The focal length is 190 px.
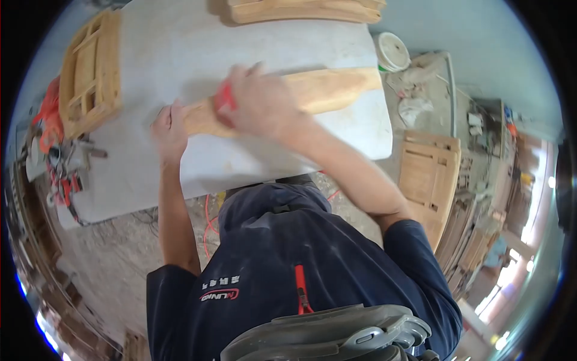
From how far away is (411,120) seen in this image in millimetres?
1357

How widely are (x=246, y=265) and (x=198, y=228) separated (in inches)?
51.39

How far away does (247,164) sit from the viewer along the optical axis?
2.025 ft

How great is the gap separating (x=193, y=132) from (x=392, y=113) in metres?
1.639

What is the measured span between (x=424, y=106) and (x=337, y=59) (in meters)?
1.217

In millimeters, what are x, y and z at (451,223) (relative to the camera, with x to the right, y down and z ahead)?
(1816, 417, 1417)

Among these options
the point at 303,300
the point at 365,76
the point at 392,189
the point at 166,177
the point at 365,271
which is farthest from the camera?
the point at 365,76

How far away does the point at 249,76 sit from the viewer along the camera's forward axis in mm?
233

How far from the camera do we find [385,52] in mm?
833

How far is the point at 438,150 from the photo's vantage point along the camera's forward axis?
1.126 metres

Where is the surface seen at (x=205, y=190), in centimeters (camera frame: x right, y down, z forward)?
(-28.4, 1.8, 59.8)

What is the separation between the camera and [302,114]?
0.808 feet

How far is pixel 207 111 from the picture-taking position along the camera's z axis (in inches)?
13.00

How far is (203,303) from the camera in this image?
0.577 ft

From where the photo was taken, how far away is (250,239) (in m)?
0.256

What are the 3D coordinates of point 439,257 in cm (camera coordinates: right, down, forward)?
(178.8, 84.6, 150.2)

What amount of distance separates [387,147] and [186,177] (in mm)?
767

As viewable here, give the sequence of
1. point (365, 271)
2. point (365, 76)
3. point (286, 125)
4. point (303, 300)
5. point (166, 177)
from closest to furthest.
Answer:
point (303, 300), point (365, 271), point (286, 125), point (166, 177), point (365, 76)

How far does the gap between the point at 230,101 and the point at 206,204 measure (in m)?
1.197

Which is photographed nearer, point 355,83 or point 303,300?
point 303,300

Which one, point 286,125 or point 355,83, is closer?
point 286,125

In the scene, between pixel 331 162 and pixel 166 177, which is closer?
pixel 331 162

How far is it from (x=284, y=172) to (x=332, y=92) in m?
0.353
